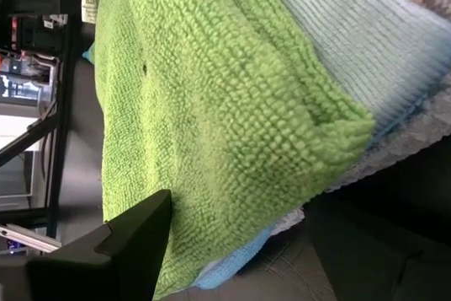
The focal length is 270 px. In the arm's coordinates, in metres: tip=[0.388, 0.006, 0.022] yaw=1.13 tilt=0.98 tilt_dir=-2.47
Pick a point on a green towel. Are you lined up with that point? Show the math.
Green towel: pixel (236, 130)
Going straight down, the gripper lands at: (237, 199)
Gap right in the image ≈ 0.024 m
Gap up in the image ≈ 0.025 m
Image right, in the arm's axes = (cos(yaw), sin(yaw)) = (cos(1.13), sin(1.13)) = (0.427, 0.904)
Image up, in the arm's axes = (-sin(yaw), cos(yaw)) = (-0.904, 0.427)
Move = gap right × image right + gap up × image up = 0.024 × (0.427, 0.904) + 0.025 × (-0.904, 0.427) = (-0.012, 0.032) m
New position = tip + move = (0.388, 0.006) + (-0.012, 0.032) = (0.376, 0.038) m
Length of the move = √((-0.012)² + 0.032²) = 0.034 m
Lined up (within 0.02 m)? 0.034 ≥ 0.02, so no
